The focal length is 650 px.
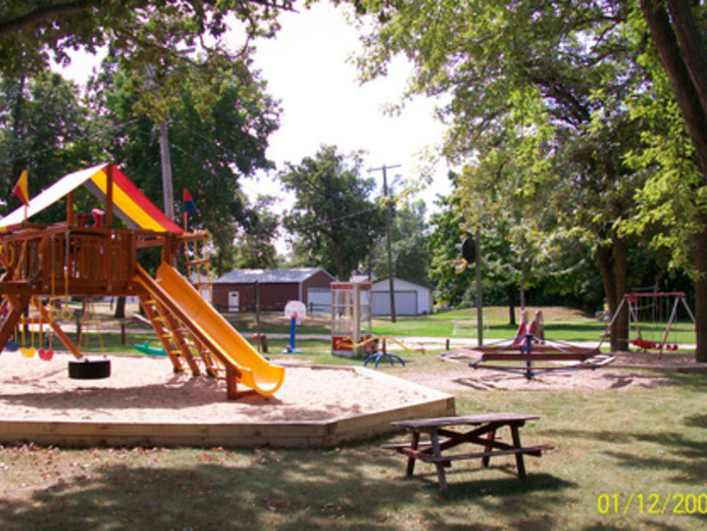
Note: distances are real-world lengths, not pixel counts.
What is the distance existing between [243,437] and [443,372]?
778 cm

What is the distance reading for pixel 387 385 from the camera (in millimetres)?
10897

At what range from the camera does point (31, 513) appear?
491cm

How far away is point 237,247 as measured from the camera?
55367 mm

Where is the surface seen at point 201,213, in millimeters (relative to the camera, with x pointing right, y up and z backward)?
(-8660, 2934, -37302)

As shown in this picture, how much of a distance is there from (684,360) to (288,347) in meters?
10.6

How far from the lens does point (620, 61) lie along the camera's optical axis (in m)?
14.5

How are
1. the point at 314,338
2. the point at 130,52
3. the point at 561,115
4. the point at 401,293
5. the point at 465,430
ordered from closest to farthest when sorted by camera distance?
the point at 465,430 < the point at 130,52 < the point at 561,115 < the point at 314,338 < the point at 401,293

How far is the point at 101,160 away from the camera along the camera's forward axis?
113 feet

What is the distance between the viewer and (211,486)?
565cm

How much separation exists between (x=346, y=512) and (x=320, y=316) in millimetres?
43299

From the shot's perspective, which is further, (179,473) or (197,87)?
(197,87)

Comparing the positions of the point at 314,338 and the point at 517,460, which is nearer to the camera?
the point at 517,460

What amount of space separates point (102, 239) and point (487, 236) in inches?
1082

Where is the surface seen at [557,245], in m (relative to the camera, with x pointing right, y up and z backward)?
(5.52, 0.54, -17.67)

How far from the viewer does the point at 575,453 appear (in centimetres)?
685

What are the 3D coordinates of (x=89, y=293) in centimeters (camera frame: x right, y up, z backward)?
(-426, -45, -1056)

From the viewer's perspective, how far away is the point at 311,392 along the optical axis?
1016 centimetres

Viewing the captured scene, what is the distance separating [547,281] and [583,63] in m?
22.4

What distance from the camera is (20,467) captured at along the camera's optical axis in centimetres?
620

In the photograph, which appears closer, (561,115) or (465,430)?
(465,430)

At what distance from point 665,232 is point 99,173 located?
13403mm

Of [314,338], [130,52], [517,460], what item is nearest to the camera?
[517,460]
